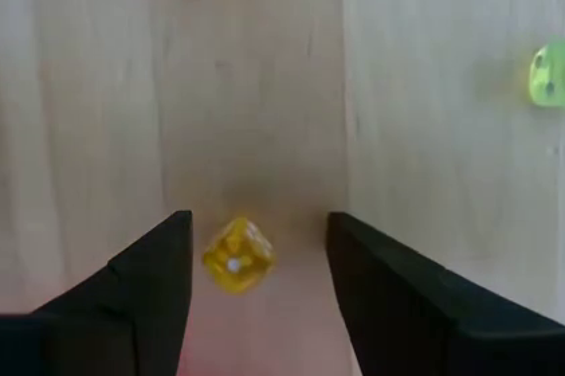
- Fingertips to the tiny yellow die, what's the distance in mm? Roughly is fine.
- About 9 millimeters
